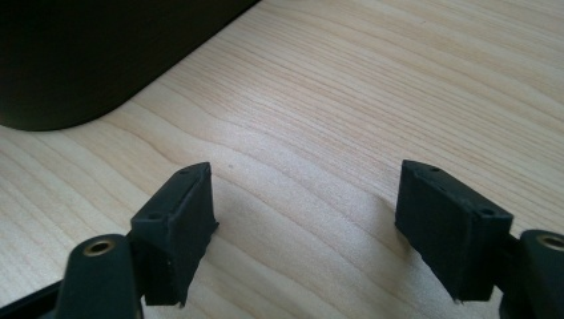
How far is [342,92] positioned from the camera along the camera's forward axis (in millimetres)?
137

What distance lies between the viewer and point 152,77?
13.7 centimetres

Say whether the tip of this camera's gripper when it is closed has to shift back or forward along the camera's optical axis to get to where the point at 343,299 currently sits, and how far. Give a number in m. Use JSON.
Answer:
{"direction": "back", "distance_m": 0.021}

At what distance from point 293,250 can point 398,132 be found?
0.07 m

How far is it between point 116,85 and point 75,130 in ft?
0.09

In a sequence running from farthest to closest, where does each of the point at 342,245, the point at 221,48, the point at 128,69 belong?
1. the point at 221,48
2. the point at 128,69
3. the point at 342,245

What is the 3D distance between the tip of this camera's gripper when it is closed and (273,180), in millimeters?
12

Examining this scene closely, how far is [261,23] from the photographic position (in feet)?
0.54

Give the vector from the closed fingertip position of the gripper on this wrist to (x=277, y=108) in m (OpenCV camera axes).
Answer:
(-0.011, -0.030, 0.019)

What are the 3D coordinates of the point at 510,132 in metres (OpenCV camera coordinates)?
(0.100, -0.012, 0.125)

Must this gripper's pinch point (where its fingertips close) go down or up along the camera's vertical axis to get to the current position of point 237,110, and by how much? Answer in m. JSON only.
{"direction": "up", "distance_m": 0.028}

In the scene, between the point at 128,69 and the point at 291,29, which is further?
the point at 291,29

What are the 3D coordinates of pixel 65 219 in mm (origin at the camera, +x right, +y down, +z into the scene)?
(-79, 22, 104)

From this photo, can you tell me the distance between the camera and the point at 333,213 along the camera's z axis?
106 mm

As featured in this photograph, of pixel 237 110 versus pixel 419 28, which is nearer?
pixel 237 110

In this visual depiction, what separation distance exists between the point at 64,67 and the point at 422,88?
15.0 cm

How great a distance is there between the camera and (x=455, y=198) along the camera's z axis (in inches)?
2.66

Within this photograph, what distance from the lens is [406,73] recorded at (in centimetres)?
14.3

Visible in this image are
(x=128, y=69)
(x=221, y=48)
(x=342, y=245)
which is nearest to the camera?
(x=342, y=245)

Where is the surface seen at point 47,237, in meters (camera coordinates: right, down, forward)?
(-0.083, 0.028, 0.101)

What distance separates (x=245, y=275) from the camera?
0.312ft

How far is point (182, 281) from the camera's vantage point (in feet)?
0.21

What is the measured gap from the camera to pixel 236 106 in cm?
13.2

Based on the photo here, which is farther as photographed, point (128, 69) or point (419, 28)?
point (419, 28)

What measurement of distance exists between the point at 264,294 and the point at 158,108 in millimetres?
92

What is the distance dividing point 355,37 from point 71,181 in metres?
0.15

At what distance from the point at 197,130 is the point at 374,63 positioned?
94mm
